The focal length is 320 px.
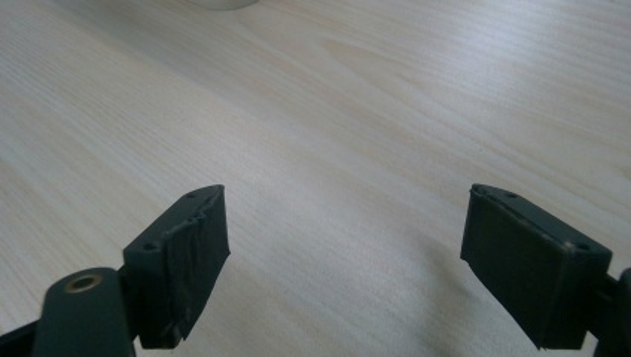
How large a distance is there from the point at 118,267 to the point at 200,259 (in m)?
0.065

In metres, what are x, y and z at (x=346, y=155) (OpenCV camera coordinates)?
(0.013, -0.010, 0.140)

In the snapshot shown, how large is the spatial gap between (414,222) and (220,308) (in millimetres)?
77

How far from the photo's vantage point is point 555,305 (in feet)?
0.211

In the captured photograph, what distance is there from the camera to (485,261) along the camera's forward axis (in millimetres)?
84

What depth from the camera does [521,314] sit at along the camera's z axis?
0.238 feet

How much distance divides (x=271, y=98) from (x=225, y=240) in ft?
0.264

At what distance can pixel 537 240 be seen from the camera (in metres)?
0.067

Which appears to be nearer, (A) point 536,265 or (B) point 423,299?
(A) point 536,265

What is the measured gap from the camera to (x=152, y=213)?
13.1 cm

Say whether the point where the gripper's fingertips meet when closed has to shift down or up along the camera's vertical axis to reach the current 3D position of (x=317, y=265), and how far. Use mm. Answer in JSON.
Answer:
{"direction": "down", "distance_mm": 25}

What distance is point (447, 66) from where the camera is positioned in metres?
0.164

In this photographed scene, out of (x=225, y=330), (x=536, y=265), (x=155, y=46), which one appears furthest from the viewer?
(x=155, y=46)

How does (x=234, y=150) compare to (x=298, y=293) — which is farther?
(x=234, y=150)

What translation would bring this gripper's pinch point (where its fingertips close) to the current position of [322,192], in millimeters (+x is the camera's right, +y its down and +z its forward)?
(-6, -1, 20)

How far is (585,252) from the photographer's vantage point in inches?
2.39

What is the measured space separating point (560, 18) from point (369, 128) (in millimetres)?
133

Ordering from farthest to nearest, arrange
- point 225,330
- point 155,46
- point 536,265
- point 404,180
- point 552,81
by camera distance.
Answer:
1. point 155,46
2. point 552,81
3. point 404,180
4. point 225,330
5. point 536,265

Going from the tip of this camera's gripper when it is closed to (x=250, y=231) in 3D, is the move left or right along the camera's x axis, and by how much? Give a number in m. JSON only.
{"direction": "left", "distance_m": 0.034}

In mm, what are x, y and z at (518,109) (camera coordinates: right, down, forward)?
(94, -32, 148)

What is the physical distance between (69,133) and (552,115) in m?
0.227

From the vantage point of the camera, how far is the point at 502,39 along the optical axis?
0.172m

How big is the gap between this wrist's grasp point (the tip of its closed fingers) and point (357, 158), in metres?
0.032

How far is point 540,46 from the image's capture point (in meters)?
0.168

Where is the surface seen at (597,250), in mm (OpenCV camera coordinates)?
(54, 14, 61)

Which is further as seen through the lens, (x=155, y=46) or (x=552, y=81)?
(x=155, y=46)
